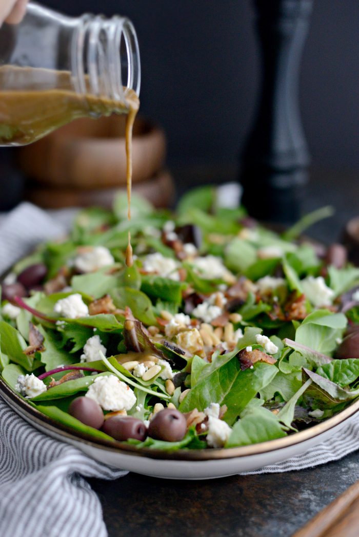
In this image, the depth of the crumbled feta cheese near 111,393 is roughly 18.7 inches.
The bottle neck is at a depth of 20.2 inches.
Of the wooden bowl near 94,154 and the kalamata olive near 125,428, the one with the larger depth is the wooden bowl.
In camera coordinates, the chopped bacon piece near 253,358 has a depth of 19.6 inches.
Between the point at 133,78 and the black olive near 167,425, the lens is nearest to the black olive near 167,425.
